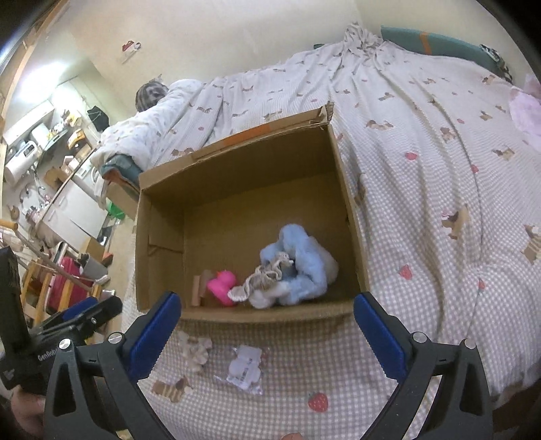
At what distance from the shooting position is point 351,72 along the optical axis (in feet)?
2.109

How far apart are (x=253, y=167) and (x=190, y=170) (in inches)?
3.24

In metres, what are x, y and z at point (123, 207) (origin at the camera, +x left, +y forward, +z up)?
(0.761, 0.888, 0.141)

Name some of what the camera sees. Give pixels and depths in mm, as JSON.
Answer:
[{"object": "small plastic packet", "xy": [245, 367], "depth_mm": 214}, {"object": "fluffy blue scrunchie", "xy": [304, 261], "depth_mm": 219}, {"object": "lacy cream scrunchie", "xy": [267, 274], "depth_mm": 211}, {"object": "pink rubber duck", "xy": [223, 283], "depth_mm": 277}, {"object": "open cardboard box", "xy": [243, 166], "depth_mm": 258}]

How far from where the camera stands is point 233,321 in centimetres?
18.5

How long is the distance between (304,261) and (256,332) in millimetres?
106

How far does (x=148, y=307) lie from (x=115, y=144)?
1.884 feet

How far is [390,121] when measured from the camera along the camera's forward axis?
35.5 cm

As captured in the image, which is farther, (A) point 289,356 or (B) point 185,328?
(B) point 185,328

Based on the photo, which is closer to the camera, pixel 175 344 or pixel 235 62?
pixel 175 344

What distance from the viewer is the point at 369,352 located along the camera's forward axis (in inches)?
6.80

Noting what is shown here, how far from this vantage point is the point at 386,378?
0.496 ft

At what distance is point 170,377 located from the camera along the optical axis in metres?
0.240

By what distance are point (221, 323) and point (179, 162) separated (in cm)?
31.9

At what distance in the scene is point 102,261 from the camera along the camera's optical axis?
158.7 cm

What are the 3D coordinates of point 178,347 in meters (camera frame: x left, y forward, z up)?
(0.139, 0.264, -0.173)

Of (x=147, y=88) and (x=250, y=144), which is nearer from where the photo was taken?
(x=250, y=144)

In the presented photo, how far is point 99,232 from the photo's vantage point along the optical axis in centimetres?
204.7
